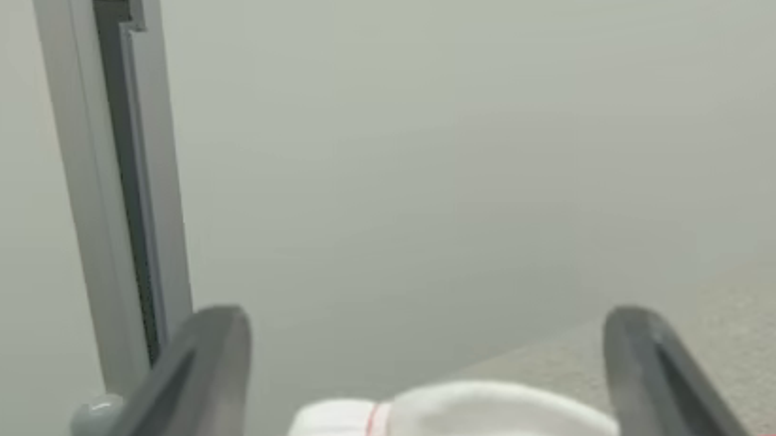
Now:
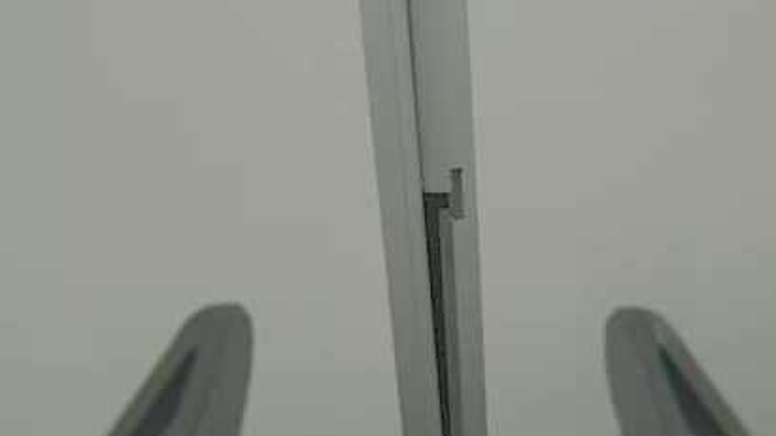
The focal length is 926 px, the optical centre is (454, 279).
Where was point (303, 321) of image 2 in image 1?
out of view
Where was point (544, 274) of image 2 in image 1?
[245, 99]
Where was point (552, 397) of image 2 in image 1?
[261, 240]
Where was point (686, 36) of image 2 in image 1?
out of view
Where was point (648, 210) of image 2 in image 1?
[364, 29]
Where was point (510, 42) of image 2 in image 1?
out of view
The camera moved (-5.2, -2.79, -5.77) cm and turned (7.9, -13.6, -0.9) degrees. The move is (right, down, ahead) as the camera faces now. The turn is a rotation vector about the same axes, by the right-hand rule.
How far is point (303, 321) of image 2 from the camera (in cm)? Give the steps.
In image 1: out of view, so can't triangulate
Estimated depth ~ 59.5 cm
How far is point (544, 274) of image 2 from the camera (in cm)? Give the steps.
In image 1: (245, 99)
Lens distortion: small
Without the rotation = (245, 99) rotated by (-7.9, 13.6, 0.9) degrees = (472, 231)
Parallax in x = 472 - 544 = -72 px
Pixels from centre = 472 - 454 = 18 px
Depth = (focal length * move right - pixels from centre * move ahead) / parallax = (926 * (-5.2) - 18 * (-5.77)) / (-72) = (-4815.2 - (-103.86)) / (-72) = -4711.34 / (-72) = 65.4 cm
